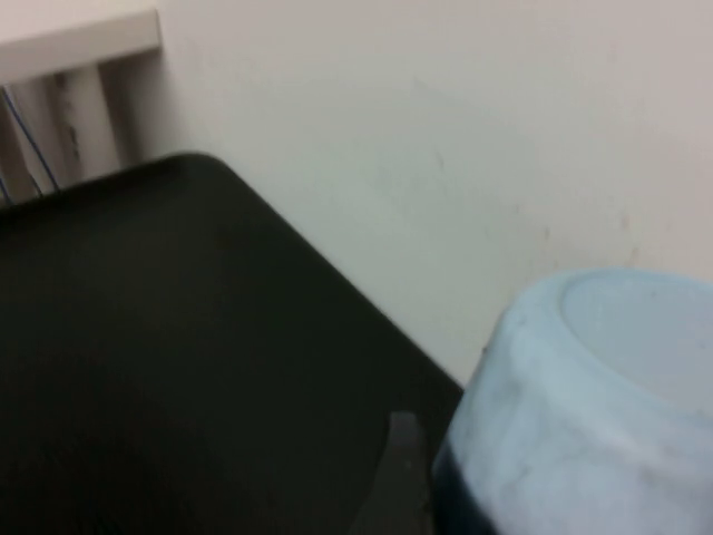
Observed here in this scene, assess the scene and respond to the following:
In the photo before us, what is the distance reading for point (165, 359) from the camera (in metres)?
0.36

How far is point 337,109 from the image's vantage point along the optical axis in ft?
1.22

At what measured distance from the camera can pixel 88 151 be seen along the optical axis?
1.979 ft

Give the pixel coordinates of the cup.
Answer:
(591, 412)

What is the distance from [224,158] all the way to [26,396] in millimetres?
244

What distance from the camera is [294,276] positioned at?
0.42 meters

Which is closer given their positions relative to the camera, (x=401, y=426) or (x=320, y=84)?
(x=401, y=426)

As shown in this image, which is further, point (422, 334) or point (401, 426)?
point (422, 334)

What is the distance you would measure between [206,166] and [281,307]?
0.539 feet

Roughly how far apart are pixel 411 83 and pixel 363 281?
14.4 centimetres

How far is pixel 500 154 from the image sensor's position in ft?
0.96

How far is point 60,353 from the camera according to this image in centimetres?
36.7

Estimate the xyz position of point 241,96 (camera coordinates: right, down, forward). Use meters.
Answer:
(-0.072, -0.122, 0.459)

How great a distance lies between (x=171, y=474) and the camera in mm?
320

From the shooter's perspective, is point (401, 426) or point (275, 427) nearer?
point (401, 426)

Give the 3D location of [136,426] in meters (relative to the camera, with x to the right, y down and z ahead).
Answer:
(-0.105, 0.075, 0.337)

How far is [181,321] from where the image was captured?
0.39m

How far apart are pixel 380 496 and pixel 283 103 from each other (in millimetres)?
359
